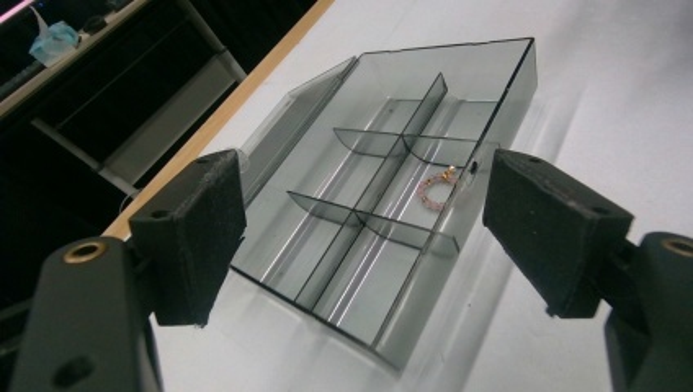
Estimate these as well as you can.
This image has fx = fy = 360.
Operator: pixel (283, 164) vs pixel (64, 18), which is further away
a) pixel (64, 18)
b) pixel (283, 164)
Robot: a)
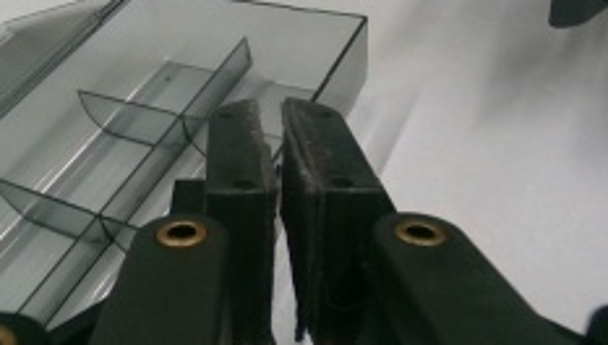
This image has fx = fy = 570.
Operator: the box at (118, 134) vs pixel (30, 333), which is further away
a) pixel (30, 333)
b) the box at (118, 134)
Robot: b)
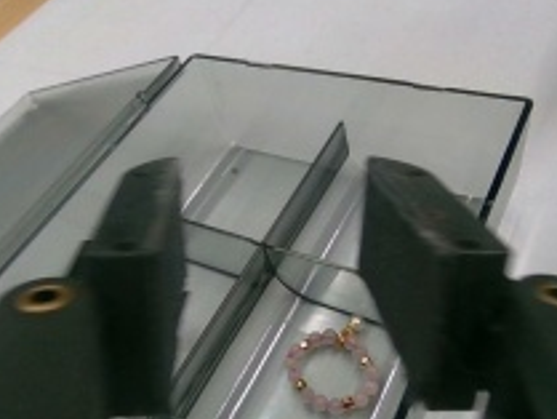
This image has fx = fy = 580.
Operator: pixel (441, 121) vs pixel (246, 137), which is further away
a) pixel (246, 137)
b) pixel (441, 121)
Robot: a)
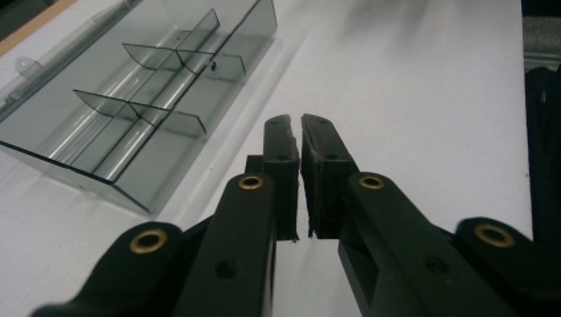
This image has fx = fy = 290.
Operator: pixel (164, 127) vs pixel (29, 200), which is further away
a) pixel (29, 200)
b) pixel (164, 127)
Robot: a)
